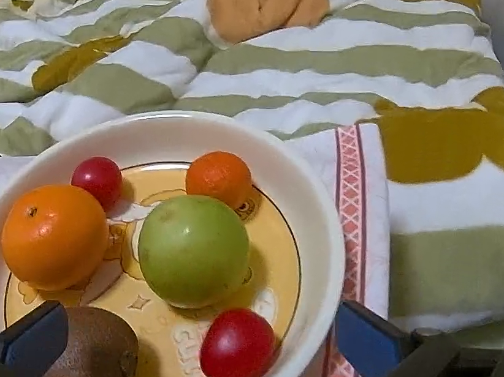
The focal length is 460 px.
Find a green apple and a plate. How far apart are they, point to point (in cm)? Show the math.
Green apple: at (193, 245), depth ~ 19.5 cm
Plate: at (292, 284), depth ~ 21.9 cm
Gap in the image plane ~ 5.3 cm
Depth gap = 21.9 - 19.5 = 2.4 cm
Total distance = sqrt(gap in the image plane**2 + depth gap**2) = sqrt(5.3**2 + 2.4**2) = 5.8 cm
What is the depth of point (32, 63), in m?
0.77
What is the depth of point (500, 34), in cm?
83.6
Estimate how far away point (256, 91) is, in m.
0.64
